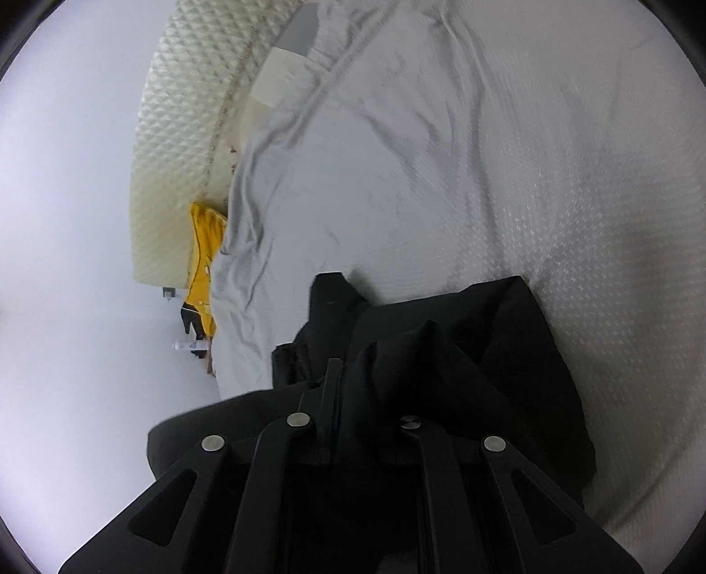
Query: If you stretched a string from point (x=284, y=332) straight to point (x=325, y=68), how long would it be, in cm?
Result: From point (x=284, y=332) to point (x=325, y=68) it is 49.9 centimetres.
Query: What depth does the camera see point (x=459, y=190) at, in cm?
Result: As far as I can tell, point (x=459, y=190) is 20.2 centimetres from the camera.
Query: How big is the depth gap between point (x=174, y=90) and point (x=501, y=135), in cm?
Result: The range offset of point (x=174, y=90) beyond point (x=501, y=135) is 47.4 centimetres.
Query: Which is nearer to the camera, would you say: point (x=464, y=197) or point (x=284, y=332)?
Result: Checking point (x=464, y=197) against point (x=284, y=332), the one with less depth is point (x=464, y=197).
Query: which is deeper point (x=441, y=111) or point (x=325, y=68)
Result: Checking point (x=441, y=111) against point (x=325, y=68), the farther from the camera turns out to be point (x=325, y=68).
